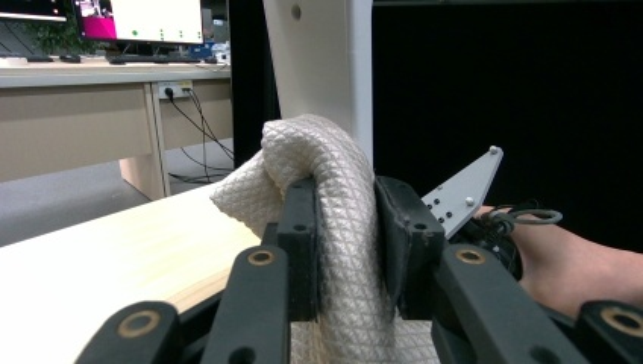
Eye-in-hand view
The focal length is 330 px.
- closest between the spot at (584, 267) and the spot at (454, 290): the spot at (454, 290)
- viewer distance to the spot at (18, 328): 305 millimetres
- point-to-point distance the spot at (18, 328)–the spot at (470, 217): 409 millimetres
- the spot at (191, 207) z-depth: 537 millimetres
